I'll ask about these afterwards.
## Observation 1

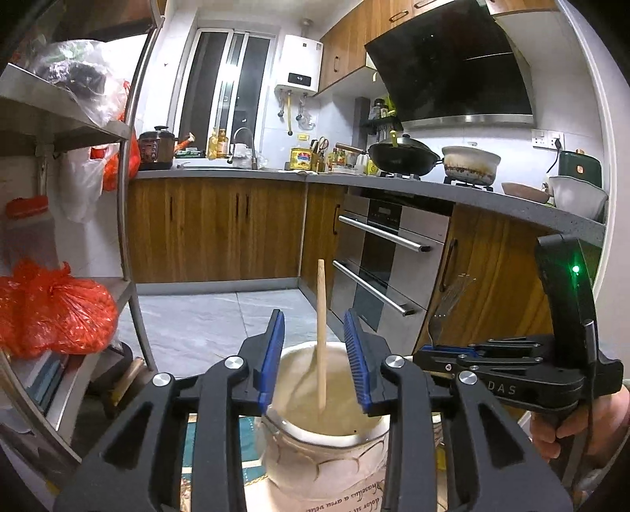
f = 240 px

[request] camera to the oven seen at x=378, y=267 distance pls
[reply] 34.9 inches
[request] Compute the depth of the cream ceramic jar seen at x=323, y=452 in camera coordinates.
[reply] 3.6 inches
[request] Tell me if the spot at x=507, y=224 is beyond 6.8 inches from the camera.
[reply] yes
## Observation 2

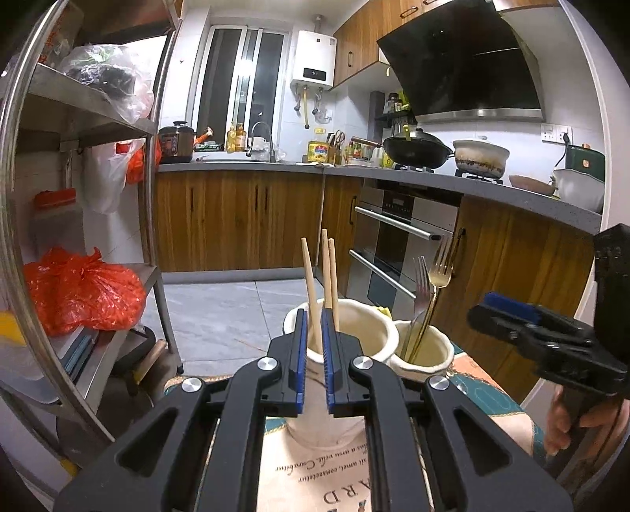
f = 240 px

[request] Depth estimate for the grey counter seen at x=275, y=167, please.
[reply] 54.6 inches
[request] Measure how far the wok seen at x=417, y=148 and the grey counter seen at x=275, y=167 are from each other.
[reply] 32.4 inches
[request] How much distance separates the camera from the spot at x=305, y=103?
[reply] 69.1 inches
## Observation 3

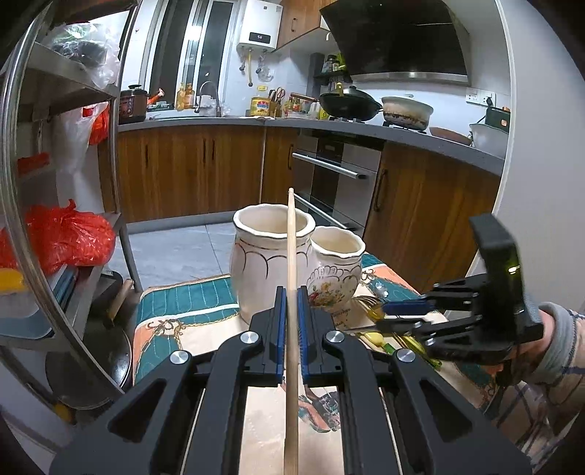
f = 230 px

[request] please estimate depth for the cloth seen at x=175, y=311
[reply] 10.0 inches
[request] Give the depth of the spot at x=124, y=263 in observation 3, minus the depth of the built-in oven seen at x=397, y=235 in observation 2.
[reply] 8.3 inches
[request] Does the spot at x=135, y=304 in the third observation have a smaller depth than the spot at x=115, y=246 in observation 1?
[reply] yes
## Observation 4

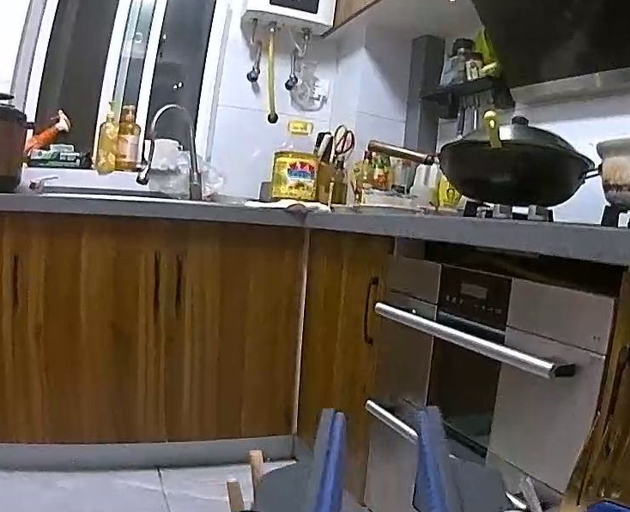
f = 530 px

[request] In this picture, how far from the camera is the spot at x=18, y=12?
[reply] 59.6 inches
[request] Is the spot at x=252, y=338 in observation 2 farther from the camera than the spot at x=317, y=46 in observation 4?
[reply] no
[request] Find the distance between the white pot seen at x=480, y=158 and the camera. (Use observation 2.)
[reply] 26.0 inches
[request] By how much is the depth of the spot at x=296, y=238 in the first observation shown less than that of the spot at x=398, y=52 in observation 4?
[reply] 13.8 inches
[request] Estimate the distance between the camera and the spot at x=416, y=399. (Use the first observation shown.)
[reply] 2.4 inches
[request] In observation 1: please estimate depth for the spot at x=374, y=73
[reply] 45.2 inches
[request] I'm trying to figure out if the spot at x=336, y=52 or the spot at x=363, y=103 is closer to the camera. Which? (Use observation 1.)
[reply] the spot at x=336, y=52
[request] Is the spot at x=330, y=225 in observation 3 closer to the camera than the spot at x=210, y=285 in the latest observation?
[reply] yes
